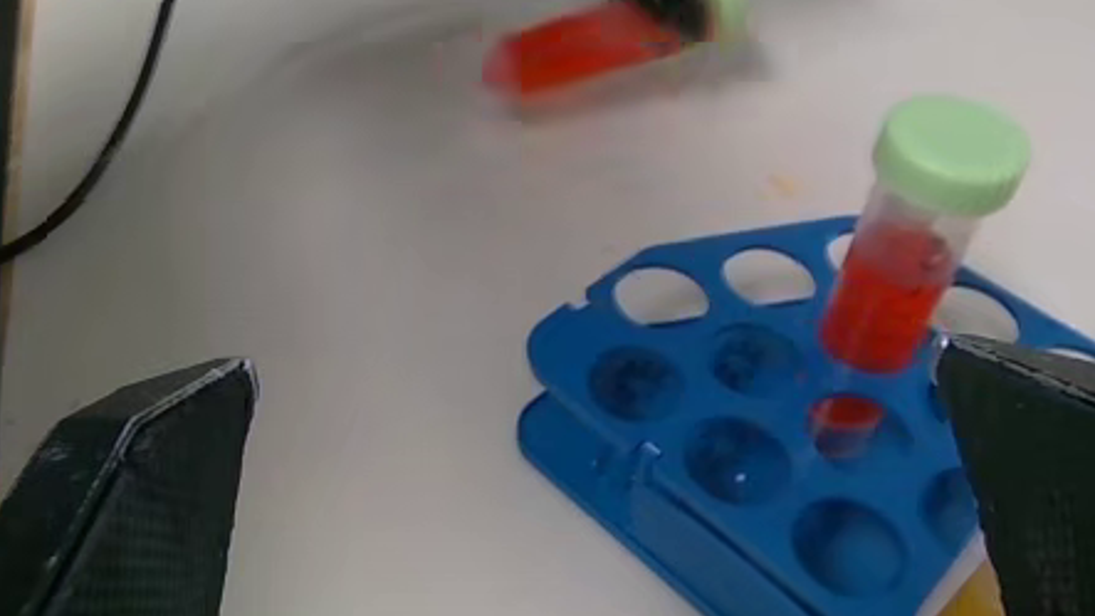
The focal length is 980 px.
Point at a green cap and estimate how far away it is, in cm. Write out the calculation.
Position in the image: (952, 157)
Edge pixels: (880, 132), (1018, 178)
Span in the image = √((1018 - 880)² + (178 - 132)²) = 145 px
Real span ≈ 3.3 cm
Distance from the camera = focal length · real span / span in the image = 980 · 3.3 / 145 = 22.3 cm
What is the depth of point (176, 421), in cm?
7.9
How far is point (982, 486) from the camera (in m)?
0.092
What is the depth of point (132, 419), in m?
0.075
